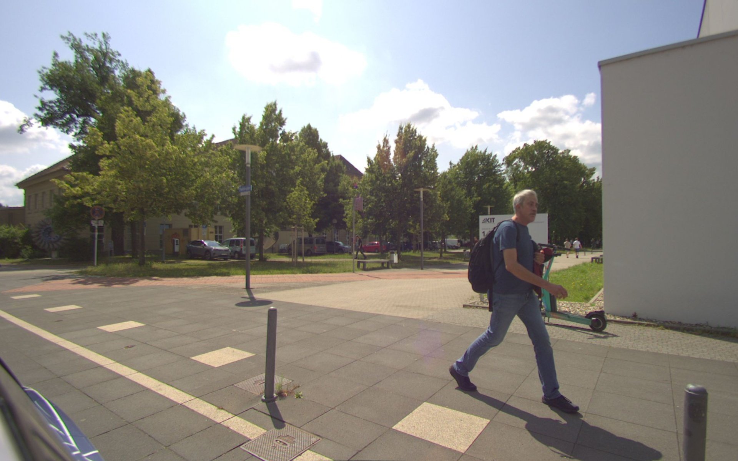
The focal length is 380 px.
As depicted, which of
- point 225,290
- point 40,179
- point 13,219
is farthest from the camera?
point 13,219

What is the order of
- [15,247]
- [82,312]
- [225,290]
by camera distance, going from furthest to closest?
1. [15,247]
2. [225,290]
3. [82,312]

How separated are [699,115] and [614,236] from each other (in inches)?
85.2

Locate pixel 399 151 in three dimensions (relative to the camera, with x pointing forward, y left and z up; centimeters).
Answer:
(2534, -240, 499)

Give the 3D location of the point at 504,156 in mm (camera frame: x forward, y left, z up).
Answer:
(65130, -24050, 11954)

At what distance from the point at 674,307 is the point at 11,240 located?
43.1 metres

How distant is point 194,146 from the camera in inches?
735

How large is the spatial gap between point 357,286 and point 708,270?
8.00 m

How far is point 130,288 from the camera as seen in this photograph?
11.3 m

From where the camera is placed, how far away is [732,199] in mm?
5759

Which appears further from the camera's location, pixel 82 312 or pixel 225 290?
pixel 225 290

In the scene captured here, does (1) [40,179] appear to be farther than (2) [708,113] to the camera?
Yes

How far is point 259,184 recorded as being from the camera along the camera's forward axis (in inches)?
825

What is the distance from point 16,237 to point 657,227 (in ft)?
142

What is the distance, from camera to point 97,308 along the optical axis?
26.1ft

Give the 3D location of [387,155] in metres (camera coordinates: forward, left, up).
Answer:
(25.36, -1.62, 4.75)

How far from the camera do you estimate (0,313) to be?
7.73 meters

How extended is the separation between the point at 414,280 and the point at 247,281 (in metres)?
5.68

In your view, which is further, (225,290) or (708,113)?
(225,290)

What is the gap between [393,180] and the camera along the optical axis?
2344 centimetres

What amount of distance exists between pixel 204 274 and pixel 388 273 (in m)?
7.39

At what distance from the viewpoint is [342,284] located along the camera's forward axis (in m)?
11.9

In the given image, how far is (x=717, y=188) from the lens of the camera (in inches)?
231
